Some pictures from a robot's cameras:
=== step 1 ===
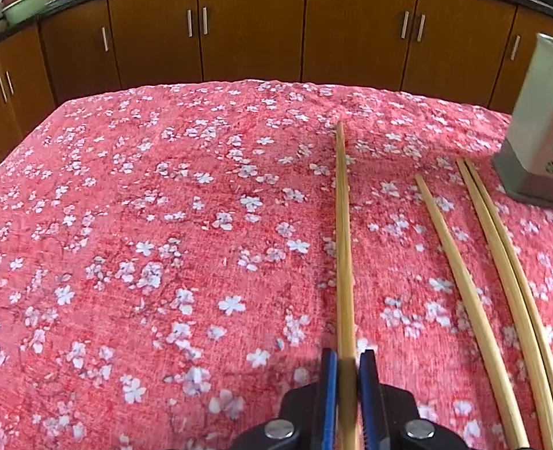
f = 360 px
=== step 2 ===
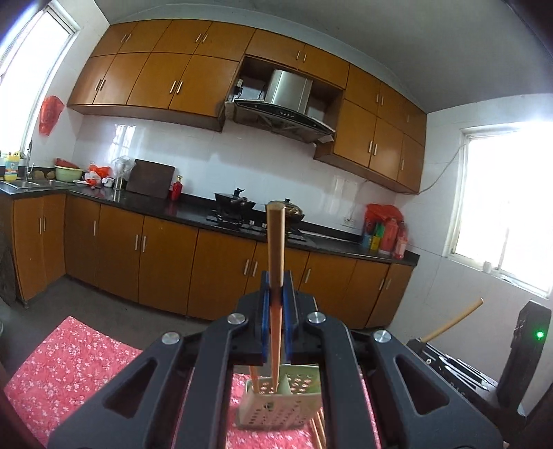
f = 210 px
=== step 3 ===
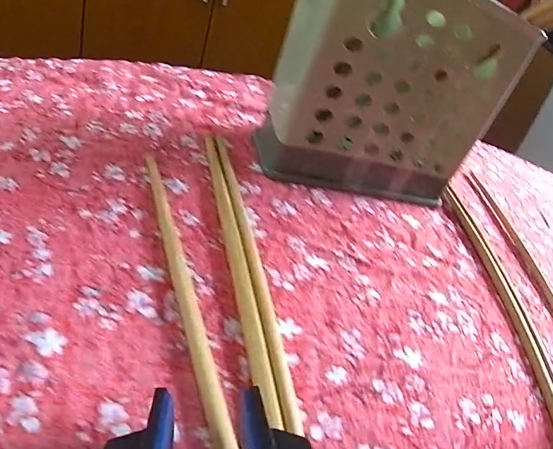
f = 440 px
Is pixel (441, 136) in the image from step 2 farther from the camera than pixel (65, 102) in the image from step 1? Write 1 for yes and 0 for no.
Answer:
1
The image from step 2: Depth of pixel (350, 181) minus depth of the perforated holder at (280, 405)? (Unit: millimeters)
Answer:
1824 millimetres
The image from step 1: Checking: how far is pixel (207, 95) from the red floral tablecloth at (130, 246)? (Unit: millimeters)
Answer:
183 millimetres
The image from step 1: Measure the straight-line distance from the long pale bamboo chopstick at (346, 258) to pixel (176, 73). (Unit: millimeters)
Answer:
1351 millimetres
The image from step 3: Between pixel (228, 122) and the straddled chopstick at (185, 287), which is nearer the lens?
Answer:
the straddled chopstick at (185, 287)
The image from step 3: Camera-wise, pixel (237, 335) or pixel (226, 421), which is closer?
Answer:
pixel (226, 421)
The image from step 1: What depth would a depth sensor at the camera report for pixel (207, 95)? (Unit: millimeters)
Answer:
306 millimetres
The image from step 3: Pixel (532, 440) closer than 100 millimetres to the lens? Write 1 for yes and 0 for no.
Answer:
0
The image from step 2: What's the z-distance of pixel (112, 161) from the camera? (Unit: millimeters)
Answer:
1513 millimetres
